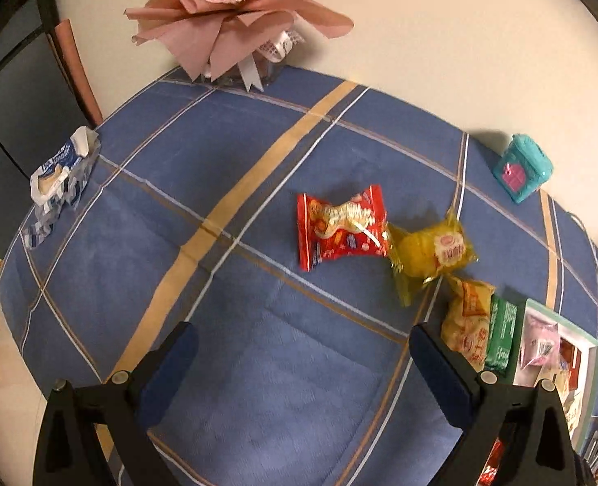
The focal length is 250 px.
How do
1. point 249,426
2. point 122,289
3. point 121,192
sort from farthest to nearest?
point 121,192
point 122,289
point 249,426

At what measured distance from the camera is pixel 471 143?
34.1cm

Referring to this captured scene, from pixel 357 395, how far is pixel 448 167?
12.41 inches

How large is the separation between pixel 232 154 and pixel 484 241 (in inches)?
13.28

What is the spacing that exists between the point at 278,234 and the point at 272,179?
0.073 m

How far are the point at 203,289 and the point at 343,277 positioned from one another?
13.3 cm

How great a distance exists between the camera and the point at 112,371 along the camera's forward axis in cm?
17.6

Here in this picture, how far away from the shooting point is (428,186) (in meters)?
0.283

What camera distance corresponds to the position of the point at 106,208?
26.2cm

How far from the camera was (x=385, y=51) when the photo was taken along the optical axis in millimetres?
323

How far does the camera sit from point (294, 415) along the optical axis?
174 mm

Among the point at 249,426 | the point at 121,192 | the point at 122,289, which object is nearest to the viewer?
the point at 249,426

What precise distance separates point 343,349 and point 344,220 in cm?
11.2

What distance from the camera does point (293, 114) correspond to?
1.115 ft

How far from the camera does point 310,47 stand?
380 millimetres

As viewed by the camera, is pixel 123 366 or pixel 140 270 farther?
pixel 140 270

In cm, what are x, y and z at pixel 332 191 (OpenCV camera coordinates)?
(3.7, -5.8, 27.4)

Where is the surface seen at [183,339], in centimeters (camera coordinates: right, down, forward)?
(-4.6, 3.8, 8.7)

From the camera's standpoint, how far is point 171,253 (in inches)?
9.30

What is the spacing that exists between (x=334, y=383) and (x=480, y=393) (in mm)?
155

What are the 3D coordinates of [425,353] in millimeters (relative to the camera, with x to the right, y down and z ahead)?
(51, 44, 85)

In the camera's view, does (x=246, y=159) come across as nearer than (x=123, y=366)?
No
